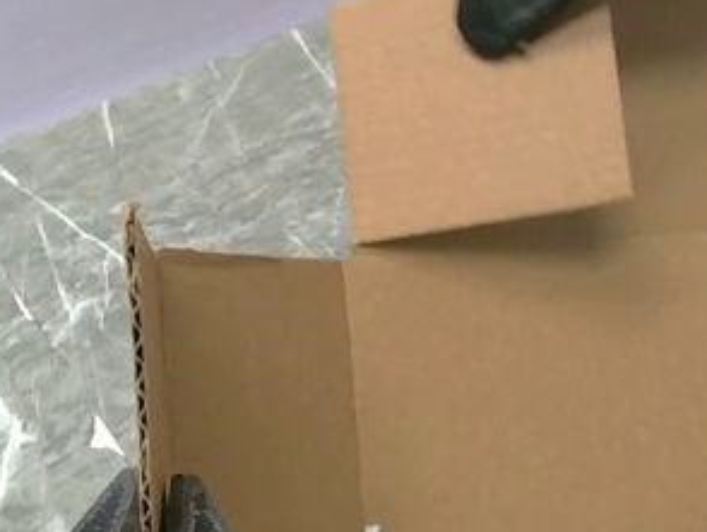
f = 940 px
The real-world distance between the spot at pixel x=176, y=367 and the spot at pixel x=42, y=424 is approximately 0.253 meters.
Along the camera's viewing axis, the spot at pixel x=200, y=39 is 0.677 meters out.
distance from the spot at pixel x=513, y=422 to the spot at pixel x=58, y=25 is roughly 0.484 meters
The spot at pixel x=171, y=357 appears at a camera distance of 0.168 meters.
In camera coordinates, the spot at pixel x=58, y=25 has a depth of 0.610 meters.
